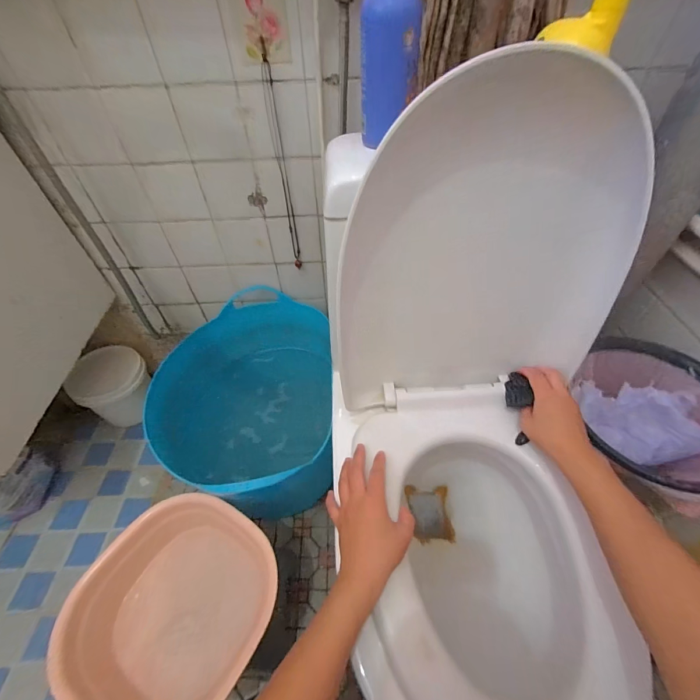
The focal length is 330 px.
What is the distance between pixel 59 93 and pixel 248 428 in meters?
0.68

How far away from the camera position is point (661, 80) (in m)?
0.50

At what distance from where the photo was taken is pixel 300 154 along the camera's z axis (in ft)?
1.94

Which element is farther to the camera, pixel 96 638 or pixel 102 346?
pixel 102 346

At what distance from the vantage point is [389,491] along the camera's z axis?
17.23 inches

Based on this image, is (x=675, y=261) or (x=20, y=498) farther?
(x=20, y=498)

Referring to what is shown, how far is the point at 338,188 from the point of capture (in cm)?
36.5

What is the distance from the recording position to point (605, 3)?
0.30 m

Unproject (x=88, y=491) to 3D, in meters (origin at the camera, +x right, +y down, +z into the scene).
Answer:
(-0.714, 0.386, 0.896)

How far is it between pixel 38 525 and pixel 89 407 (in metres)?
0.30

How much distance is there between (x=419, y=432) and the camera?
492 millimetres

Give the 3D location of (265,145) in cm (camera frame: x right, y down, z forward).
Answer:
(-14.9, -36.4, 58.2)

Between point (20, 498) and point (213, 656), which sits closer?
point (213, 656)

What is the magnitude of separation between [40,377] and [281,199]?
1.877ft

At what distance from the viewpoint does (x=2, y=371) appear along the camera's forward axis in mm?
563

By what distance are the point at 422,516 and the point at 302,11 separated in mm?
882

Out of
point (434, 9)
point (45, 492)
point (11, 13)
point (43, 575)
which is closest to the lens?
point (434, 9)

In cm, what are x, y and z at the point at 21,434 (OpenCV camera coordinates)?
(-58.3, 15.0, 58.2)

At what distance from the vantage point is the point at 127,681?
1.539 ft

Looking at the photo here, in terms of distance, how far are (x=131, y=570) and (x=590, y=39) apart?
0.92 metres

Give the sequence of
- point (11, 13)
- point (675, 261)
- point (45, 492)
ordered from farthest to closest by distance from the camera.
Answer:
point (45, 492) > point (675, 261) > point (11, 13)

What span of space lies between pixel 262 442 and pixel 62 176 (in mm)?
644

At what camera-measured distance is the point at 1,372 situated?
562 millimetres
